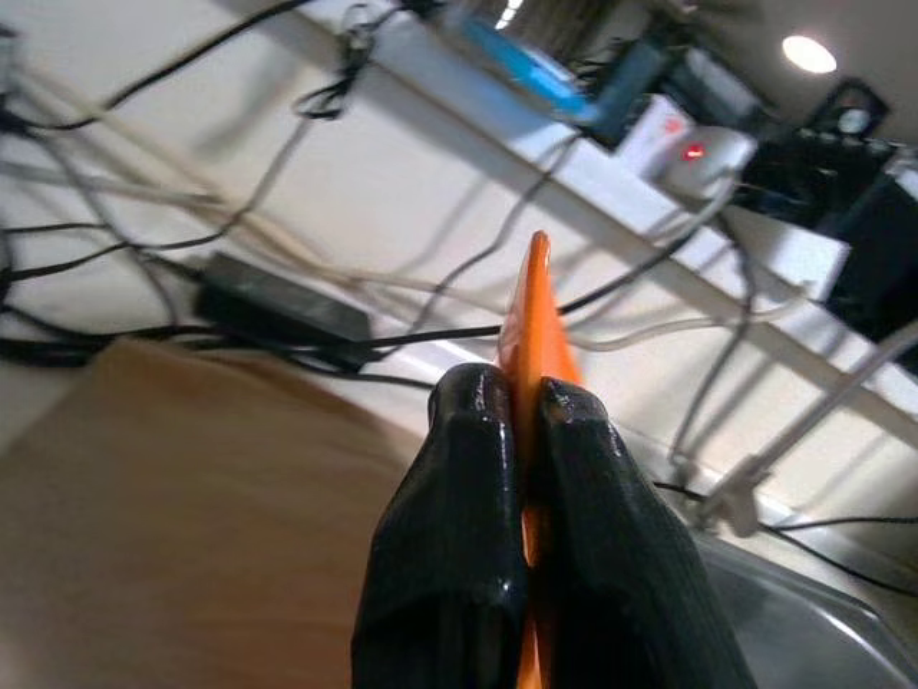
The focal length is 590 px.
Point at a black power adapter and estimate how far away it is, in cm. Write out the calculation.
Location: (250, 302)
Edge pixels: (201, 283), (372, 352)
Size in pixels = √((372 − 201)² + (352 − 283)²) = 184 px
Physical size ≈ 13.2 cm
Distance from the camera = focal length × physical size / size in pixels = 590 × 13.2 / 184 = 42.3 cm
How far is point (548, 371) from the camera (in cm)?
9.4
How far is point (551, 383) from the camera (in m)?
0.087
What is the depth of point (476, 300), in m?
0.501
